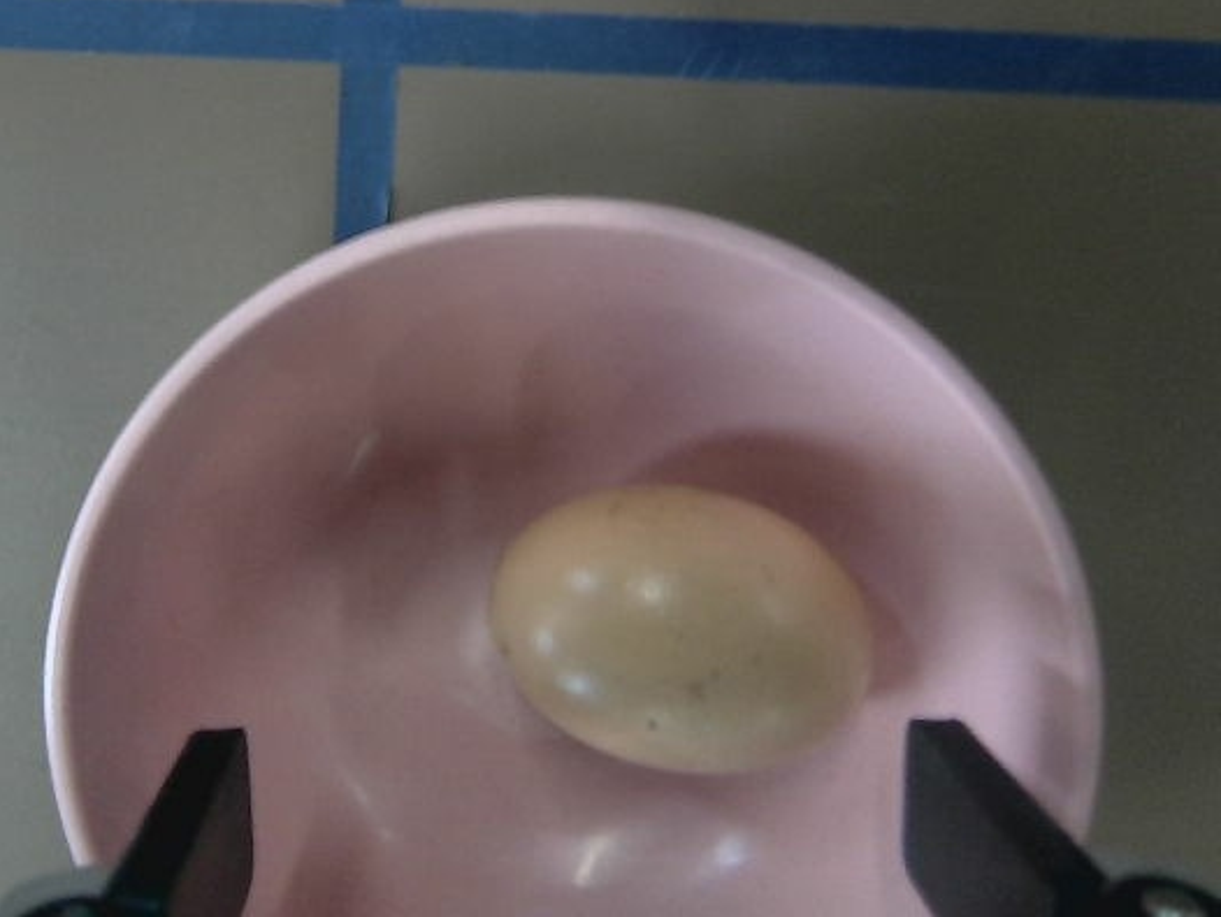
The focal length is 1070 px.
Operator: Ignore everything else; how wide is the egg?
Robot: Approx. 0.056 m
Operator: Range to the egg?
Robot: Approx. 0.155 m
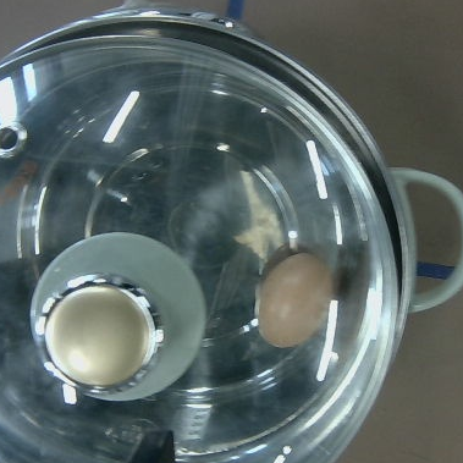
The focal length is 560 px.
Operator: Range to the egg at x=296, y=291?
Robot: Approx. 0.312 m
